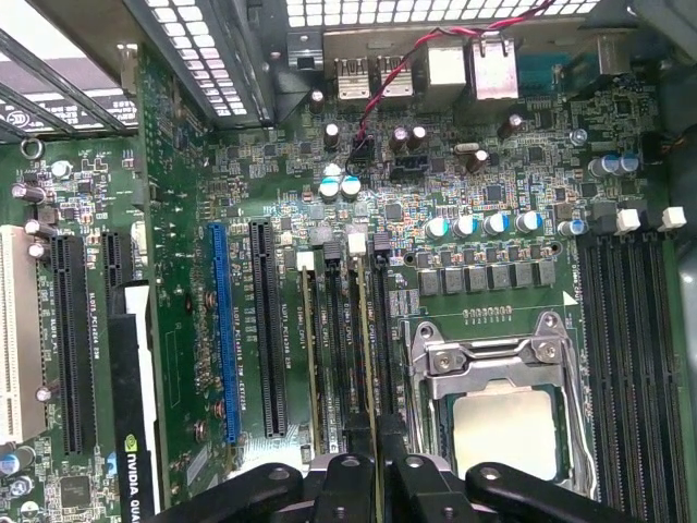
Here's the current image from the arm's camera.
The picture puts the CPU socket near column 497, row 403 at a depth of 18 centimeters.
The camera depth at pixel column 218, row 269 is 18 centimeters.
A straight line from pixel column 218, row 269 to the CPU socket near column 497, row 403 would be 13 centimeters long.
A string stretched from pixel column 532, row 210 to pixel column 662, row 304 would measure 7 centimeters.
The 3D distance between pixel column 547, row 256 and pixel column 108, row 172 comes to 20 centimeters.
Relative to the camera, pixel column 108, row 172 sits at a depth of 19 centimeters.
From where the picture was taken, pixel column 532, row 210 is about 19 centimeters away.
